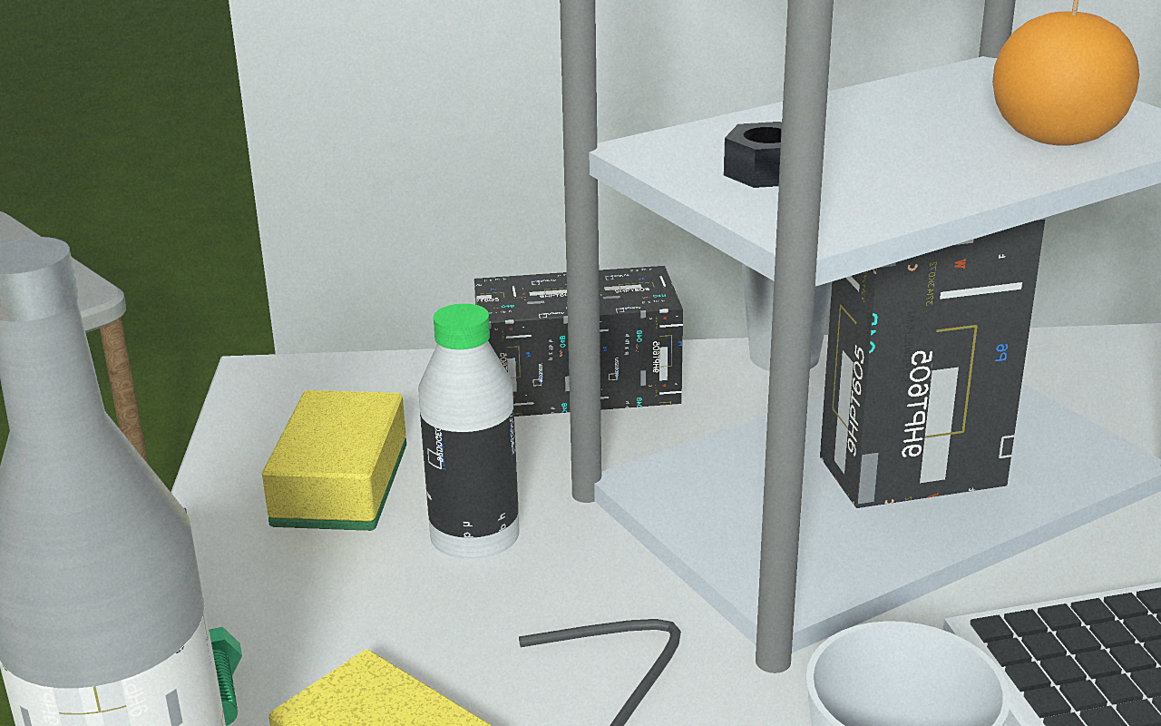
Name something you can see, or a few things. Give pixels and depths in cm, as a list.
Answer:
- sponge [336, 460]: 86.0 cm
- nut [754, 153]: 72.3 cm

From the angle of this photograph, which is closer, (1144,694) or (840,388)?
(1144,694)

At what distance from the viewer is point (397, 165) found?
126.0 centimetres

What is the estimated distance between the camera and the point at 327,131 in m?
1.243

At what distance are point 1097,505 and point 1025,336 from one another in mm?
116

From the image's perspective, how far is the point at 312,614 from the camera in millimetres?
795

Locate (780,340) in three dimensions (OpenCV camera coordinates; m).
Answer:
(0.090, -0.010, 0.658)

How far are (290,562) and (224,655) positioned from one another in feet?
0.344

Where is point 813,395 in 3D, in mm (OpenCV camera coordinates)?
(158, 22, 996)

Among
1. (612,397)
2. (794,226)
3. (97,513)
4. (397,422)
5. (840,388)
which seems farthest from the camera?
(612,397)

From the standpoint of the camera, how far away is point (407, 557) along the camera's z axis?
2.754 feet

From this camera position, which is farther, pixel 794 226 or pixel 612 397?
pixel 612 397

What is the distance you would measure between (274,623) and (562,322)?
27.7cm

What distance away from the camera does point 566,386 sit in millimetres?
971

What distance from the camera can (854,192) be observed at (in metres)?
0.723

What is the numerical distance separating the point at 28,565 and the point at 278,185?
79.8cm

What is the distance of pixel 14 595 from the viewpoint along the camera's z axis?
0.504 meters

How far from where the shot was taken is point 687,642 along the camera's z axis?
769 mm
